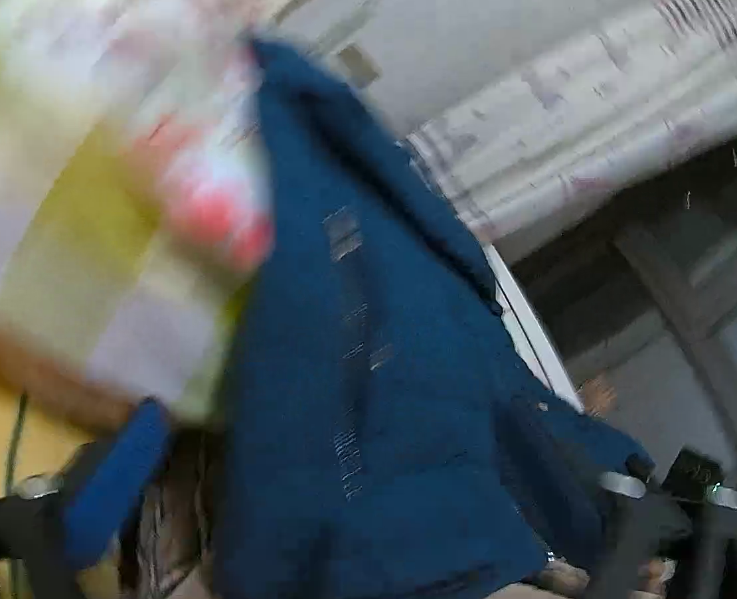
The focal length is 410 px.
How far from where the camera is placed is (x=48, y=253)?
127 mm

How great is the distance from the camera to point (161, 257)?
0.169 m

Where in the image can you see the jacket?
[370,380]

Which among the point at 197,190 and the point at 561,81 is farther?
the point at 561,81

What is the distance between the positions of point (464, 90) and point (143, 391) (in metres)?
1.649

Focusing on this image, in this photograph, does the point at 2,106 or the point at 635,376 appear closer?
the point at 2,106

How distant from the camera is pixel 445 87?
1456mm

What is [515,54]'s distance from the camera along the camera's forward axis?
137.0 centimetres

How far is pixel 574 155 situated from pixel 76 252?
1.147 meters

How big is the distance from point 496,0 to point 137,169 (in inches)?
63.40

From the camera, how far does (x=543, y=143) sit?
44.85 inches

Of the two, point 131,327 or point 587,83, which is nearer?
point 131,327

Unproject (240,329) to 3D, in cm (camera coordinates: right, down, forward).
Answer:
(-6.7, 1.6, 20.9)

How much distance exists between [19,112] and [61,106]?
1.8 cm

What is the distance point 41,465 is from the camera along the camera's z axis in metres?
0.167

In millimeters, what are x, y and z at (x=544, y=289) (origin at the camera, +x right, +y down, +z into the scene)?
(686, -36, 1494)

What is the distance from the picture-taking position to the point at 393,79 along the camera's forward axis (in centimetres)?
139.9

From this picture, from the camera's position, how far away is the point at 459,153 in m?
1.314
